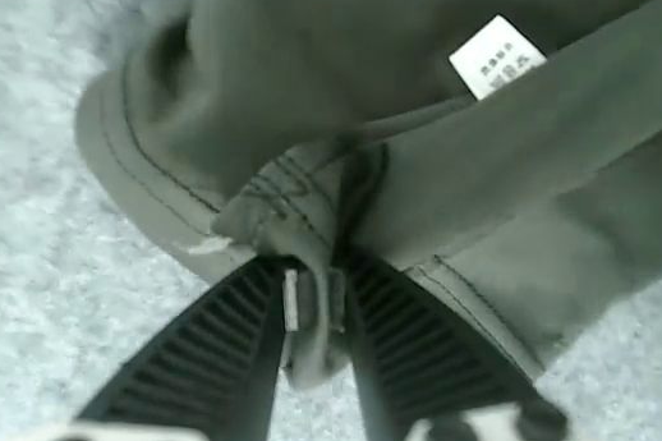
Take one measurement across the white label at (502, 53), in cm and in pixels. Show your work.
Physical size ≈ 1.8 cm
Opposite edges: (467, 85), (523, 35)
Apparent size = √((523 - 467)² + (85 - 35)²) = 75 px
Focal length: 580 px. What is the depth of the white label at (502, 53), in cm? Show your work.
Depth = focal length × physical size / apparent size = 580 × 1.8 / 75 = 13.9 cm
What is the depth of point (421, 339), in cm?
9.7
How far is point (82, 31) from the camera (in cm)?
15.1
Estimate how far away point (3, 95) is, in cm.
15.7
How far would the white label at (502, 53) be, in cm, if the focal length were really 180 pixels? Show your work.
Depth = focal length × physical size / apparent size = 180 × 1.8 / 75 = 4.3 cm
